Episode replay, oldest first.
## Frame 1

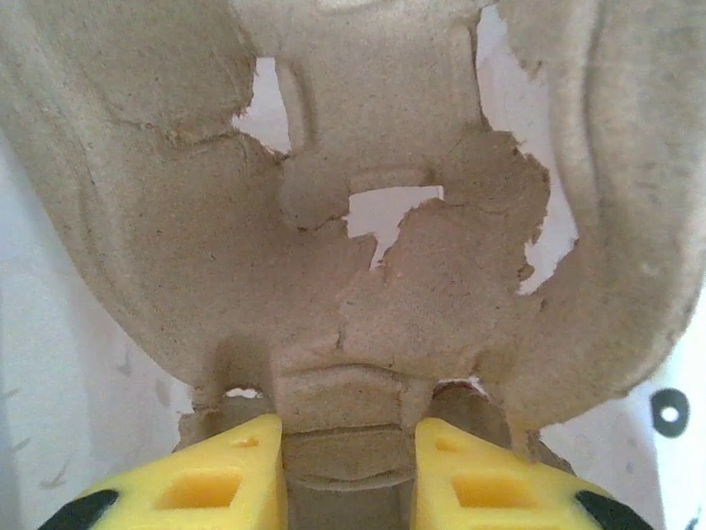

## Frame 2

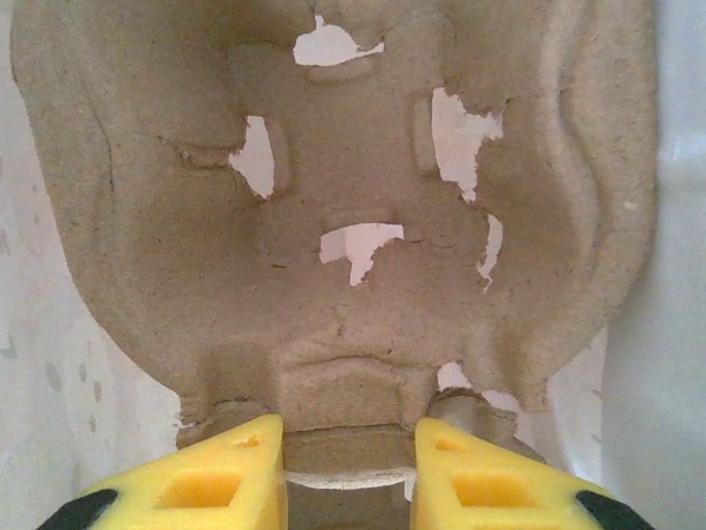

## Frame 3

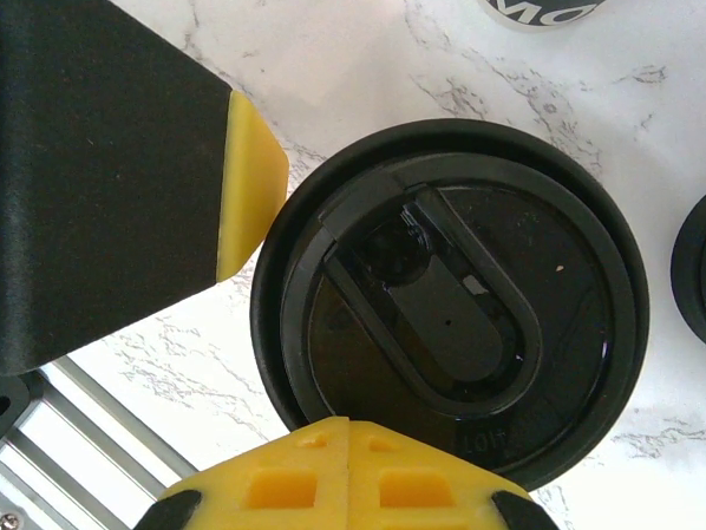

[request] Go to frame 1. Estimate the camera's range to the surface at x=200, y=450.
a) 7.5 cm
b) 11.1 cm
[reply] a
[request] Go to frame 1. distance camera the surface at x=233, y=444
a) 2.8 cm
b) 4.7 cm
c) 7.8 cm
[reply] c
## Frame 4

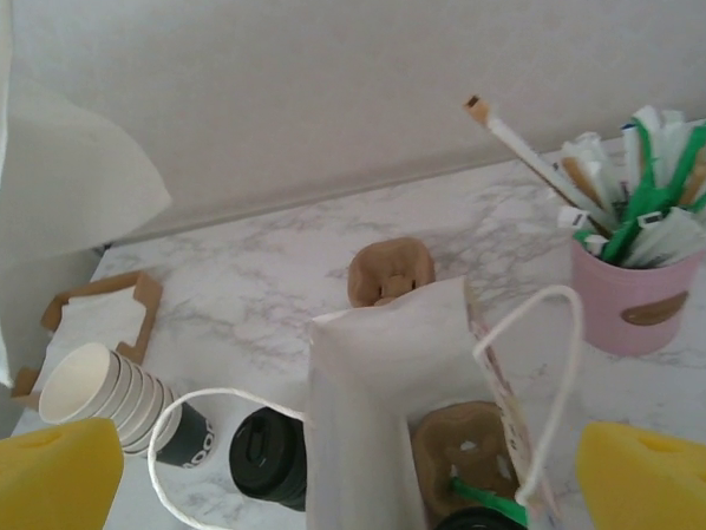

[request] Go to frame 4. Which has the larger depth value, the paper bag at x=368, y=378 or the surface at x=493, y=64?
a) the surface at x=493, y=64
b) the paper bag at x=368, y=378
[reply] a
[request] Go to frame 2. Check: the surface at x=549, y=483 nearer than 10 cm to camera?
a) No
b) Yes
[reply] b
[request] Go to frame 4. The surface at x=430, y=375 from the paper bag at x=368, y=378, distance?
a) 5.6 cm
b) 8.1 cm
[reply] a
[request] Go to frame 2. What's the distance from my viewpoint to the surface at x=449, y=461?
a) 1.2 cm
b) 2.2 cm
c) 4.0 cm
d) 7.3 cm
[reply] d
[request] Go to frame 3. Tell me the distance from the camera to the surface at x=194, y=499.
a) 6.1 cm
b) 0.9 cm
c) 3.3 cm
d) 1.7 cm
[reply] a
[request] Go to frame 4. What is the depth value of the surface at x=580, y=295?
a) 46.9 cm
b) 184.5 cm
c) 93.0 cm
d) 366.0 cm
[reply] a
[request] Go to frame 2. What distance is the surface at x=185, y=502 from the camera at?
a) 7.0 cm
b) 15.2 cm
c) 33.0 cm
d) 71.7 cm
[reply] a
